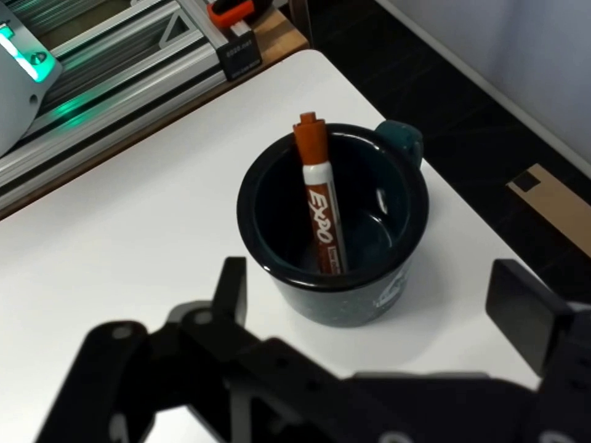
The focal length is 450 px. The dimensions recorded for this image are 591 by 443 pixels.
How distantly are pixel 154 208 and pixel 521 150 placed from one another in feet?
3.56

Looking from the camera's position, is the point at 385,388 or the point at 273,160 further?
the point at 273,160

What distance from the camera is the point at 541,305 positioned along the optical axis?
5.12 inches

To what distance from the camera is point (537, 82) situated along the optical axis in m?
1.09

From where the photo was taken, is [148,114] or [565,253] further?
[565,253]

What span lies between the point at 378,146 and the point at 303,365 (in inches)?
7.44

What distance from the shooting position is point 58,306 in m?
0.35

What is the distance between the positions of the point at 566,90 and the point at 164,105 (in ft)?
3.19

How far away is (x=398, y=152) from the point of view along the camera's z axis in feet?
0.84

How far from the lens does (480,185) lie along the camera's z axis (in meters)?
1.17

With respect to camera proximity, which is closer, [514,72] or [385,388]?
[385,388]

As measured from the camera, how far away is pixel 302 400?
8.1 centimetres

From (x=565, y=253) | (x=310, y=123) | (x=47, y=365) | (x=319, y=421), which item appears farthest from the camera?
(x=565, y=253)

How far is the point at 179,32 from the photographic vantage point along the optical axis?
425 millimetres

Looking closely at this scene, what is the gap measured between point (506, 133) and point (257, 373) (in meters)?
1.29

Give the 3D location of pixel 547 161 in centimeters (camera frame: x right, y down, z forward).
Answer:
(63.5, -15.1, 116.1)

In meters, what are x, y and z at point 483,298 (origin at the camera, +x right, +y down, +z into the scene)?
(0.123, 0.051, 0.300)

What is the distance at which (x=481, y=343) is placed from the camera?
28.8 cm

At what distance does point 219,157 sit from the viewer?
0.39 meters

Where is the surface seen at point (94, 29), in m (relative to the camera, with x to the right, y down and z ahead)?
(-0.193, -0.184, 0.428)

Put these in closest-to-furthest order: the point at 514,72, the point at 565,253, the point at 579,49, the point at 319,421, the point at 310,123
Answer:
1. the point at 319,421
2. the point at 310,123
3. the point at 579,49
4. the point at 565,253
5. the point at 514,72

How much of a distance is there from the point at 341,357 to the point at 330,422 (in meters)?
0.23

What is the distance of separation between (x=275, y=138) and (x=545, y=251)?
91.5 centimetres
